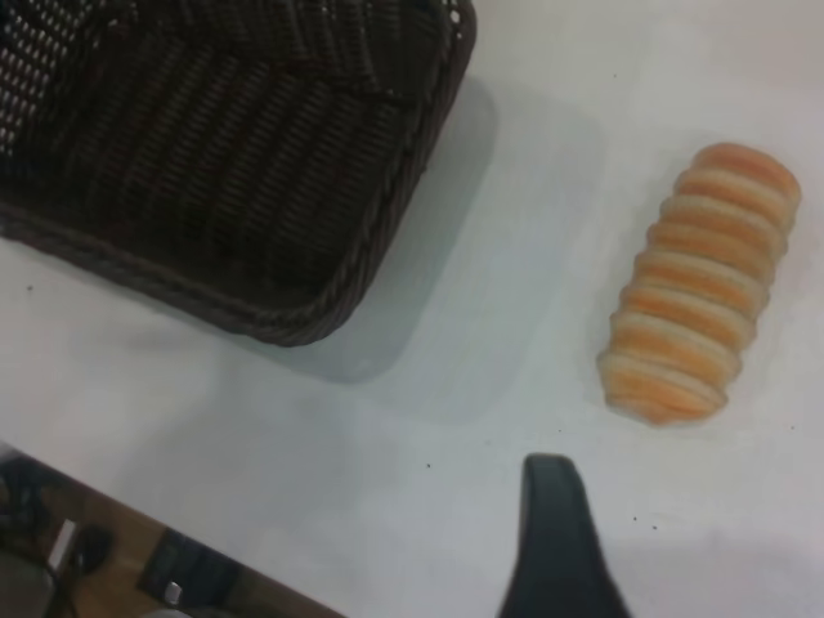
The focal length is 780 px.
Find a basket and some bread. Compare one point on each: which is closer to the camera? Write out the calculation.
Basket: at (219, 155), depth ≈ 48.5 cm
Bread: at (697, 295), depth ≈ 37.5 cm
Compare the depths: 37.5 < 48.5
Closer: bread
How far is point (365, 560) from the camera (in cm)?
41.0
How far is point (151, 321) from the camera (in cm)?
47.8
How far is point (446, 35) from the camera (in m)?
0.376
